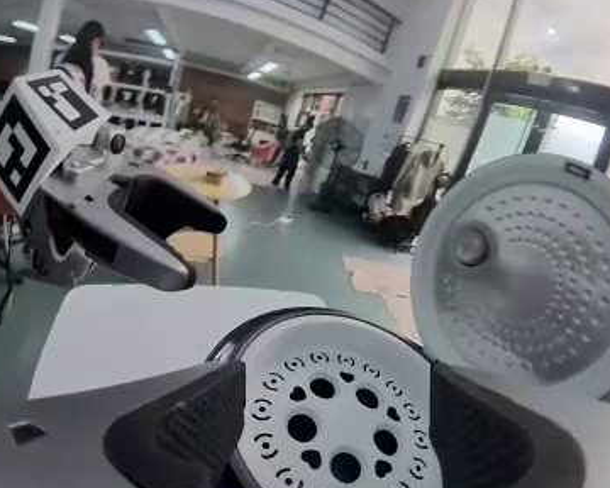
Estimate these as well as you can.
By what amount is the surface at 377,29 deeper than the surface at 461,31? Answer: 1.12 metres
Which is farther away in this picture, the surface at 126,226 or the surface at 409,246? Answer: The surface at 409,246
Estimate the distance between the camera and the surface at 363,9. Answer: 4.25 metres
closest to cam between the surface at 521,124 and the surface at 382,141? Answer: The surface at 521,124
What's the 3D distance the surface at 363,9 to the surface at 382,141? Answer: 3.02 metres
